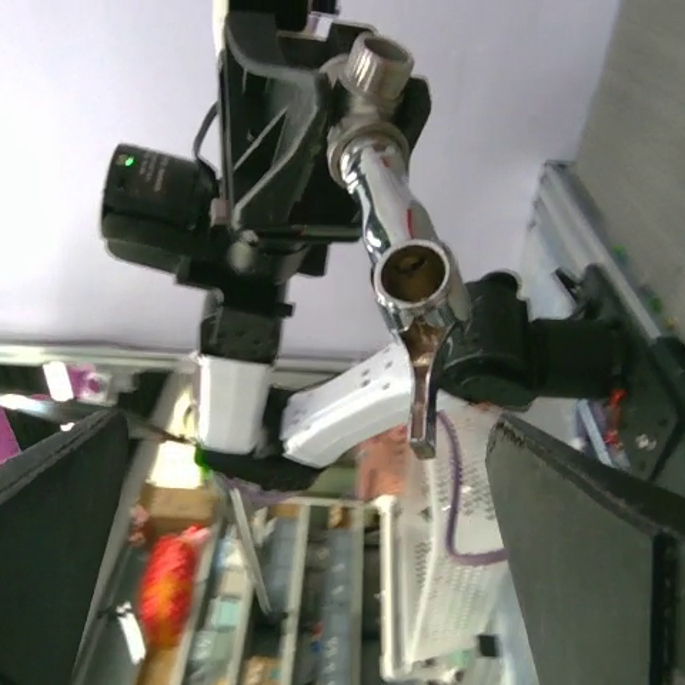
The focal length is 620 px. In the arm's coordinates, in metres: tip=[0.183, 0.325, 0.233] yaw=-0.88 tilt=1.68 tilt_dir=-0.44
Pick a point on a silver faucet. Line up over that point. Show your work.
Silver faucet: pixel (421, 293)
Where the gripper would land: right of the picture
Offset right in the picture ≈ 0.044 m (measured parallel to the ground, though from here the point appears left of the landing spot)
Offset up in the picture ≈ 0.019 m
Picture right, in the arm's axes = (cos(yaw), sin(yaw)) = (cos(-0.88), sin(-0.88)) = (0.637, -0.771)
Picture up, in the arm's axes = (-sin(yaw), cos(yaw)) = (0.771, 0.637)
Move = offset right * picture right + offset up * picture up = 0.044 * (0.637, -0.771) + 0.019 * (0.771, 0.637) = (0.043, -0.022) m
Target = tip + move = (0.183, 0.325) + (0.043, -0.022) = (0.226, 0.303) m
Length of the move = sqrt(0.043^2 + (-0.022)^2) = 0.048 m
Lined up before the move (within 0.02 m)? 0.048 >= 0.02, so no
